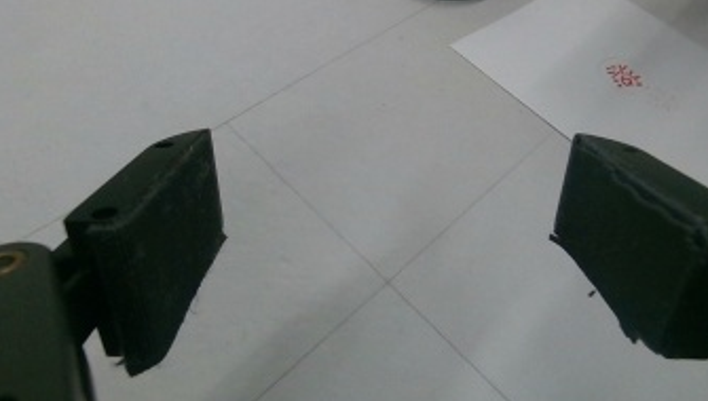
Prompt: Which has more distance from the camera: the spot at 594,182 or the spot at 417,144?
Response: spot at 417,144

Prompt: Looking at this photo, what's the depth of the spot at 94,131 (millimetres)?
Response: 180

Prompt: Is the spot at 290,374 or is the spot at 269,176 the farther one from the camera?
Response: spot at 269,176

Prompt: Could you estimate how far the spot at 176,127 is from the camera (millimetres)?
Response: 183

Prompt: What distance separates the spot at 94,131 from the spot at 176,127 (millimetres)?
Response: 31

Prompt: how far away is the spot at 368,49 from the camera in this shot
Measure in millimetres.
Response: 215

